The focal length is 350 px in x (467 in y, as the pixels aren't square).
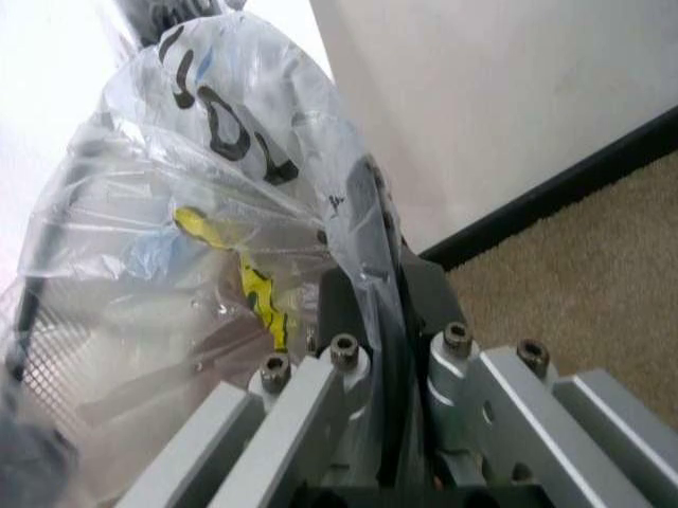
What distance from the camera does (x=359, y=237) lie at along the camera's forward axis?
0.100 m

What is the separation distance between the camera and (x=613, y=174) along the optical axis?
469 mm

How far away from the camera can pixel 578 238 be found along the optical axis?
474mm

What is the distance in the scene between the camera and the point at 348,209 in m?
0.103

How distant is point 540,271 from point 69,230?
530 mm

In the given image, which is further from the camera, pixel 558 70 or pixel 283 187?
pixel 558 70

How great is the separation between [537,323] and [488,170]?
16.7cm

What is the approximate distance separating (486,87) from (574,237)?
8.57 inches

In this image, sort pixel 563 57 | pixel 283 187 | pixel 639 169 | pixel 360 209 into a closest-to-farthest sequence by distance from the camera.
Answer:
pixel 360 209, pixel 283 187, pixel 563 57, pixel 639 169

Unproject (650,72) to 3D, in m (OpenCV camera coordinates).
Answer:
(0.369, -0.163, 0.400)

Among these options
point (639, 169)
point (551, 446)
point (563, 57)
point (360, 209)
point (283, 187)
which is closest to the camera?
point (551, 446)

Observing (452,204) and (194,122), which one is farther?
(452,204)

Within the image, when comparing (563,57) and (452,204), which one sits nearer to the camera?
(563,57)

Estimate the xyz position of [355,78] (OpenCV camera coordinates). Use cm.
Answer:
(2.3, -15.3, 39.2)

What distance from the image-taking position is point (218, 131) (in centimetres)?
14.2

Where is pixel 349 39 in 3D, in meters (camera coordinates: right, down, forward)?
(0.014, -0.176, 0.369)

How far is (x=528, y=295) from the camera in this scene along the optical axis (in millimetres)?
482

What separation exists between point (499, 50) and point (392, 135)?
0.136m

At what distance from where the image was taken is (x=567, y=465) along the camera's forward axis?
0.056 meters

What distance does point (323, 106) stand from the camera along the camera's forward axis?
11.4 centimetres

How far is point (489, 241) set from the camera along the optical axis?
1.747 feet

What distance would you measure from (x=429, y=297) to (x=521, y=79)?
1.277ft

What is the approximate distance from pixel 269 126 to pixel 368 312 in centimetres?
6.6
